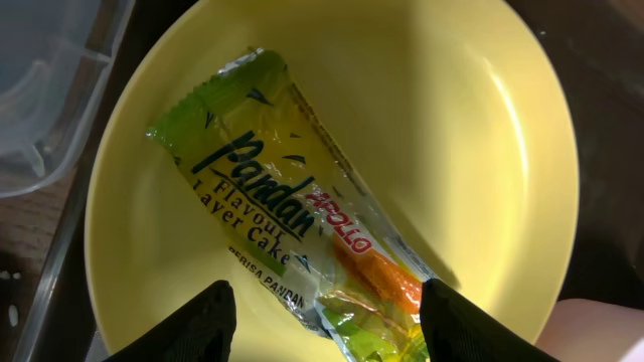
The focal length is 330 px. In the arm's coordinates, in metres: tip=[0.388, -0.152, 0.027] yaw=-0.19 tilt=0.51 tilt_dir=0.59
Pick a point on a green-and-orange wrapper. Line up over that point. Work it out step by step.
Green-and-orange wrapper: at (301, 217)
Spot straight below the gripper: (302, 274)
Offset right in the image: about -0.001 m
Offset up in the image: about 0.019 m
Image right, in the arm's axes = (cos(yaw), sin(yaw)) = (cos(-0.19), sin(-0.19)) = (0.982, -0.189)
Image up, in the arm's axes = (-sin(yaw), cos(yaw)) = (0.189, 0.982)
Move = offset right * image right + offset up * image up = -0.001 * (0.982, -0.189) + 0.019 * (0.189, 0.982) = (0.003, 0.019) m
Goal = tip + move = (0.388, -0.152) + (0.003, 0.019) = (0.391, -0.133) m
Distance to move = sqrt(0.003^2 + 0.019^2) = 0.019 m
Lined up before moving (within 0.02 m)? 0.019 < 0.02, so yes
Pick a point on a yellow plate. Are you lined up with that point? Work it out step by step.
Yellow plate: at (483, 151)
Spot straight below the gripper: (302, 274)
Offset right in the image: about 0.086 m
Offset up in the image: about 0.042 m
Image right, in the arm's axes = (cos(yaw), sin(yaw)) = (cos(-0.19), sin(-0.19)) = (0.982, -0.189)
Image up, in the arm's axes = (-sin(yaw), cos(yaw)) = (0.189, 0.982)
Move = offset right * image right + offset up * image up = 0.086 * (0.982, -0.189) + 0.042 * (0.189, 0.982) = (0.092, 0.025) m
Goal = tip + move = (0.388, -0.152) + (0.092, 0.025) = (0.480, -0.127) m
Distance to move = sqrt(0.092^2 + 0.025^2) = 0.095 m
Lined up (within 0.02 m)? 0.095 >= 0.02, so no
